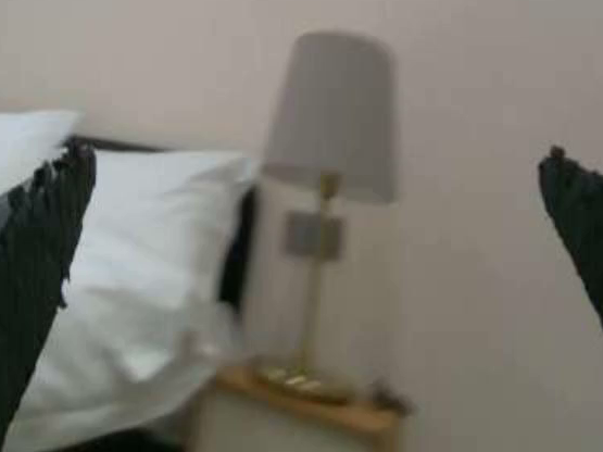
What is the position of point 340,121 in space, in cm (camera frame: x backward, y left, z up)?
(-109.8, -8.0, 16.5)

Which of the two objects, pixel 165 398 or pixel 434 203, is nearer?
pixel 165 398

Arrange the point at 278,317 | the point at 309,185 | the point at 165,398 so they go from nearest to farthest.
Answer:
the point at 165,398
the point at 309,185
the point at 278,317

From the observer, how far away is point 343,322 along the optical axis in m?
1.437

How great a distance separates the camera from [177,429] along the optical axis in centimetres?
111.4

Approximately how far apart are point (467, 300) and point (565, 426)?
0.286 m

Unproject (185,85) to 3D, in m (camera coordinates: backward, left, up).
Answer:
(-1.670, 0.376, 0.342)

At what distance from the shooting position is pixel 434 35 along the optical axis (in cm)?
145.3

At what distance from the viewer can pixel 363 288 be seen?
1436 mm

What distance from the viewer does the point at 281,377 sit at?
1117mm

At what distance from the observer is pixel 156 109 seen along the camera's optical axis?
5.552ft

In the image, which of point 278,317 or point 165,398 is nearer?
point 165,398

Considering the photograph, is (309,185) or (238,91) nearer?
(309,185)

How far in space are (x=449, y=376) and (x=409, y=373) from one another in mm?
96

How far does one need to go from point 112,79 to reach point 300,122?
93.4 cm

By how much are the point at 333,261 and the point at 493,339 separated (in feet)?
1.389

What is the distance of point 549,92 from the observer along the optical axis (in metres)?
1.353

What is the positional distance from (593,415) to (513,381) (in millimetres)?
166

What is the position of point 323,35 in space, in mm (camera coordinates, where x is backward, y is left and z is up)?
(-1135, -46, 312)

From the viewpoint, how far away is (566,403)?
1257 mm

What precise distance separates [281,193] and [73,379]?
82.7 centimetres

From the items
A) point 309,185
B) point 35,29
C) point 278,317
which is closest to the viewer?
point 309,185

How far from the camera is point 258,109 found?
1584 millimetres
